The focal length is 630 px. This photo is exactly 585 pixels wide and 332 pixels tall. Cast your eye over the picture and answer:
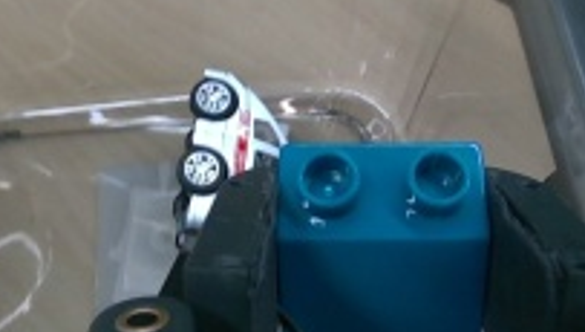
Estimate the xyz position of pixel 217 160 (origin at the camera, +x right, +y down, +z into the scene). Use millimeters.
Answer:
(-25, -2, 214)

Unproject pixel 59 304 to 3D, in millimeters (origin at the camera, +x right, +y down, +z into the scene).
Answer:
(-88, 52, 241)

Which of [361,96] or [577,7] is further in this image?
[361,96]

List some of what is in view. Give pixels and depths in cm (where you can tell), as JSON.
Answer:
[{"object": "teal two-stud brick", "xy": [378, 255], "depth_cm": 9.0}, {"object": "clear plastic bin", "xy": [548, 24]}, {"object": "white toy car", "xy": [220, 137], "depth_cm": 21.8}]

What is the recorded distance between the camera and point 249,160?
21.9 cm

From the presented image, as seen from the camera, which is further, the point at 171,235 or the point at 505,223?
the point at 171,235

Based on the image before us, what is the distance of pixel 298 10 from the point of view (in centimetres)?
29.9

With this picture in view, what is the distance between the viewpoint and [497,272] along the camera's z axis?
0.285 feet

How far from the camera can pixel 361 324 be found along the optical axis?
0.307ft

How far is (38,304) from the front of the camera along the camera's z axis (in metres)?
0.241

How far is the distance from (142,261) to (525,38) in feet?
0.529

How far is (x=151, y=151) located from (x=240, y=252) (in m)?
0.197

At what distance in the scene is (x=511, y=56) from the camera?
0.167 m

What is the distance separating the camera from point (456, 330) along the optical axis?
0.305ft

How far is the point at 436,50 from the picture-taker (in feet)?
0.728

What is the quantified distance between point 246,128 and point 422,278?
0.139 metres

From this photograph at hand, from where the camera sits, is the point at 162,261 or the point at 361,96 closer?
the point at 162,261
